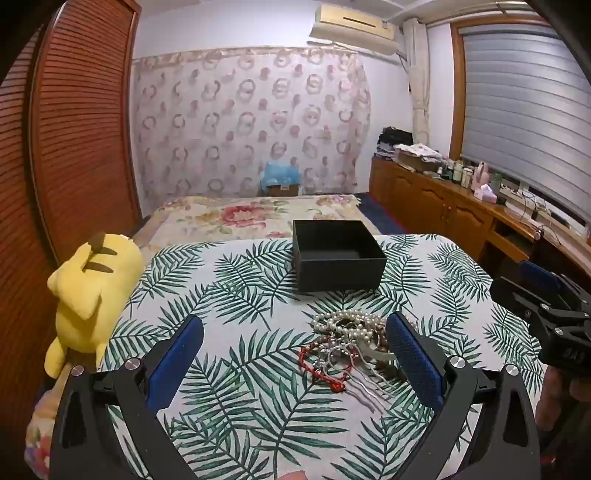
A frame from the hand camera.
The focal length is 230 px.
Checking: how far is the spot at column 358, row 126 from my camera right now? about 198.1 cm
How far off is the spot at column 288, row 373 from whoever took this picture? about 21.6 cm
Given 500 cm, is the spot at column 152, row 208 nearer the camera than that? yes
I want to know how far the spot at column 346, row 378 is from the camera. about 21.1 cm
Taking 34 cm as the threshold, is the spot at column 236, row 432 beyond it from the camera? no
